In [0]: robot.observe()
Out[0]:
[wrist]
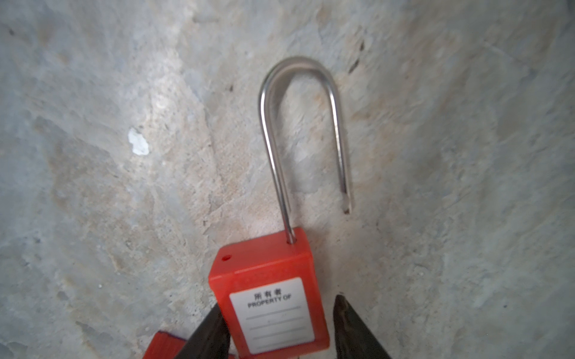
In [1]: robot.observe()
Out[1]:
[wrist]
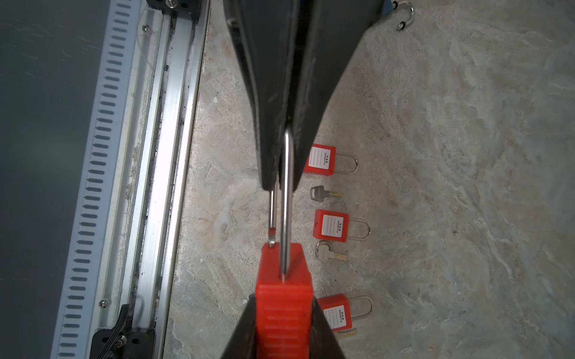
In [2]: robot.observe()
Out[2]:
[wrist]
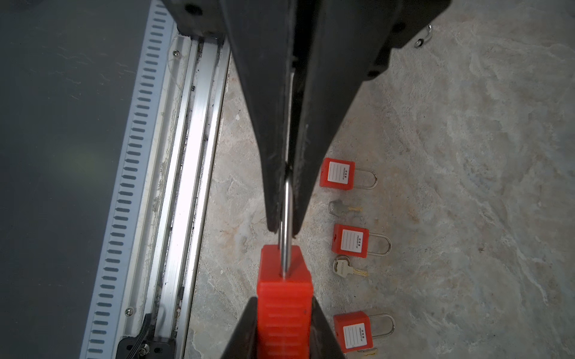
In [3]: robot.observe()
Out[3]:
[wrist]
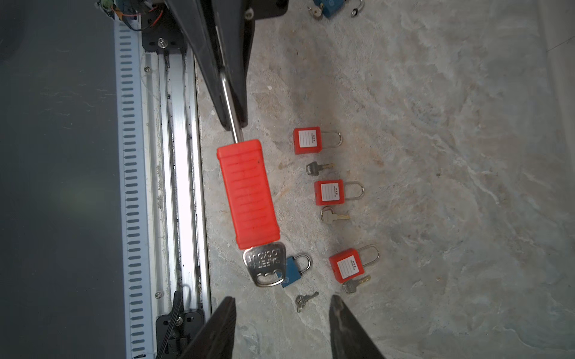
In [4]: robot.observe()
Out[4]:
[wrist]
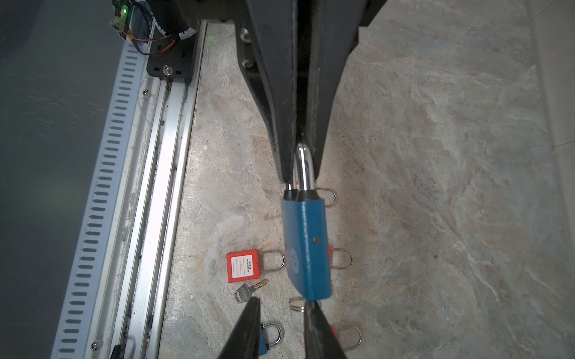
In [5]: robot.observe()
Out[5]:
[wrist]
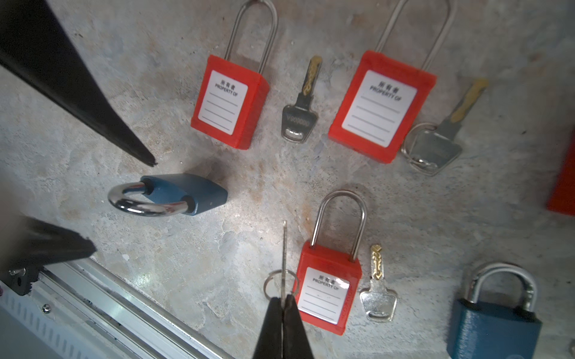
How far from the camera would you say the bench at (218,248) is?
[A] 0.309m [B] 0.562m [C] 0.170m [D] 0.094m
[C]
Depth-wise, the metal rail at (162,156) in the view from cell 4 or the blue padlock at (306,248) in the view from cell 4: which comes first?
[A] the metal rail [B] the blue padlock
[B]
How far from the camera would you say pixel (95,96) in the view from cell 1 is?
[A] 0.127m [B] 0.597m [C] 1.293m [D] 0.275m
[D]
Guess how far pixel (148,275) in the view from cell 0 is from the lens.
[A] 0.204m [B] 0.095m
[B]
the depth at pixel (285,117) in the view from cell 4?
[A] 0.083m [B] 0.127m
[A]
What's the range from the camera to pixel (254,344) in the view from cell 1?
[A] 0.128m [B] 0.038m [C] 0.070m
[C]
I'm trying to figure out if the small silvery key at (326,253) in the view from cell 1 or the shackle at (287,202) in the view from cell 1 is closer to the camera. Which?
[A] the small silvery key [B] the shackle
[B]
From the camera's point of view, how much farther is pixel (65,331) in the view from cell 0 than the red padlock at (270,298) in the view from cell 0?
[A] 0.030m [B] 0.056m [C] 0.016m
[A]
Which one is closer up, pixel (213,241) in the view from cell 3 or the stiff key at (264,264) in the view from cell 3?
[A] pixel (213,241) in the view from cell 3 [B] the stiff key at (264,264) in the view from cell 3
[B]
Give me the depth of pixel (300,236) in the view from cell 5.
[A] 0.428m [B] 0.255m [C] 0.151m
[C]
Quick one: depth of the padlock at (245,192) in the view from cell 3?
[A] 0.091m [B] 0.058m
[A]
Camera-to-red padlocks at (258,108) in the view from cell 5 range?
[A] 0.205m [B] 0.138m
[B]
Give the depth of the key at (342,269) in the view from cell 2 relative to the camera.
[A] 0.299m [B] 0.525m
[A]
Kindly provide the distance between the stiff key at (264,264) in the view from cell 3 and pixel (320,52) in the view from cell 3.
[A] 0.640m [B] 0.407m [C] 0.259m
[B]
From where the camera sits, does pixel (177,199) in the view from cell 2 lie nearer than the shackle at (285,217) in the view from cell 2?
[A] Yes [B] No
[B]
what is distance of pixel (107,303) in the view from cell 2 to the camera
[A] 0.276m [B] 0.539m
[A]
